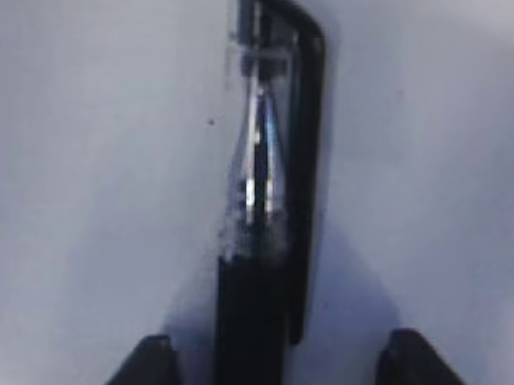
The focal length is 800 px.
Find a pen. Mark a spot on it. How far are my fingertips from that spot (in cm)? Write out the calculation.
Where the fingertips would meet: pixel (272, 357), depth ≈ 12.1 cm
Pen: pixel (274, 48), depth ≈ 10.5 cm
Ahead = object depth − fingertip depth = 10.5 − 12.1 = -1.6 cm
Right of the fingertips ≈ 0.0 cm
Down from the fingertips ≈ -4.4 cm
Distance = √(ahead² + right² + down²) = √((-1.6)² + 0.0² + (-4.4)²) = 4.7 cm
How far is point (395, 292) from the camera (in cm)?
11.9
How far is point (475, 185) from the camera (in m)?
0.115
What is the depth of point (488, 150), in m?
0.114
